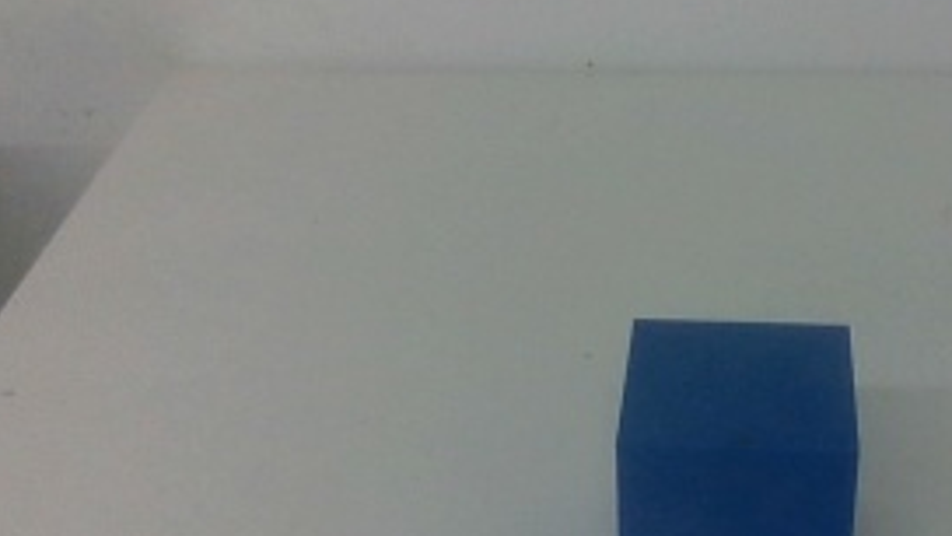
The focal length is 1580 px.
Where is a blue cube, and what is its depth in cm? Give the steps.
Position in the image: (736, 471)
Edges: (616, 472), (854, 479)
Size in pixels = √((854 - 616)² + (479 - 472)²) = 238 px
Actual size ≈ 4.9 cm
Distance from the camera = focal length × actual size / size in pixels = 1580 × 4.9 / 238 = 32.5 cm
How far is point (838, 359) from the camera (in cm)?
35.0
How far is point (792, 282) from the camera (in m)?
0.486
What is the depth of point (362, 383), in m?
0.440
